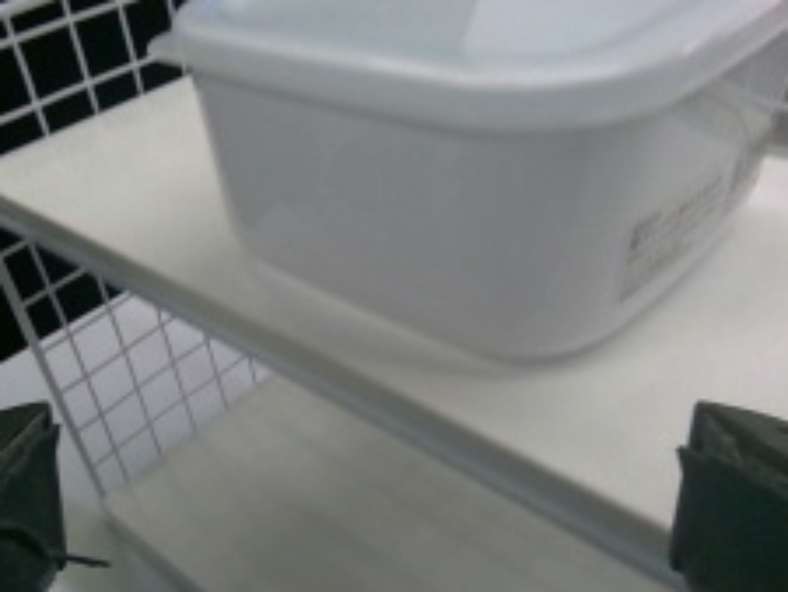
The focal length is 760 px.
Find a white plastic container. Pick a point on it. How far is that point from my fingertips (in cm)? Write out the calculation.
Where the fingertips would meet: pixel (363, 443), depth ≈ 11.2 cm
White plastic container: pixel (492, 134), depth ≈ 12.6 cm
Ahead = object depth − fingertip depth = 12.6 − 11.2 = 1.4 cm
Right of the fingertips ≈ 2.2 cm
Down from the fingertips ≈ -5.0 cm
Distance = √(ahead² + right² + down²) = √(1.4² + 2.2² + (-5.0)²) = 5.6 cm
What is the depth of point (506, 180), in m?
0.132
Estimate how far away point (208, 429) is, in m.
0.445
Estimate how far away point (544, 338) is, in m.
0.155
